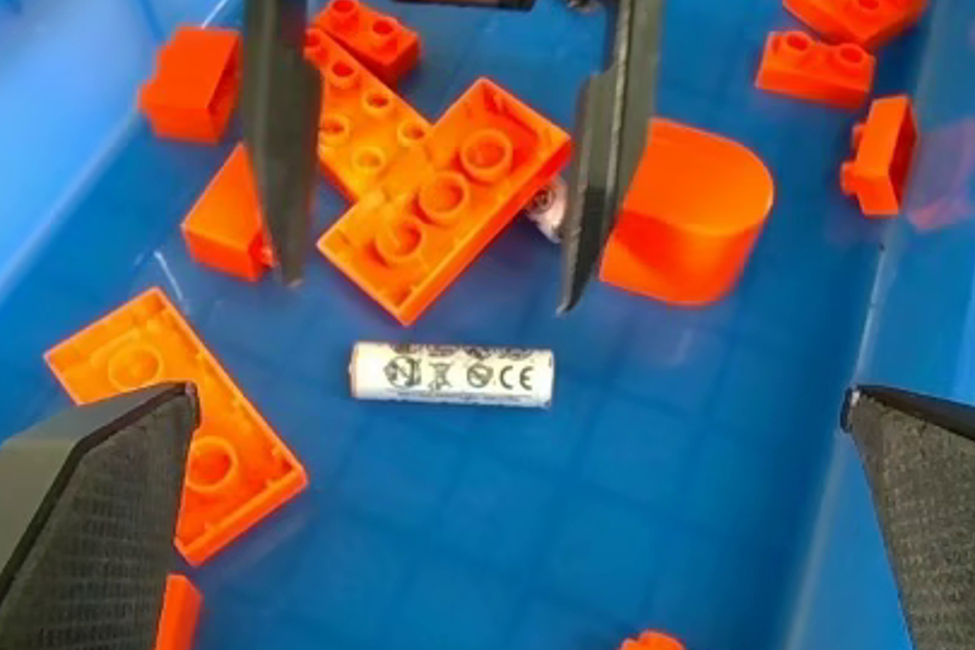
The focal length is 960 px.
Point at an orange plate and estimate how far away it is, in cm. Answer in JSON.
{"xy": [444, 201], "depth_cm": 23.5}
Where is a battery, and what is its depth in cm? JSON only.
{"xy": [422, 374], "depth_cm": 22.0}
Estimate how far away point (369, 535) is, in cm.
20.7
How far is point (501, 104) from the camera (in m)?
0.240
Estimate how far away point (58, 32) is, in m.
0.233
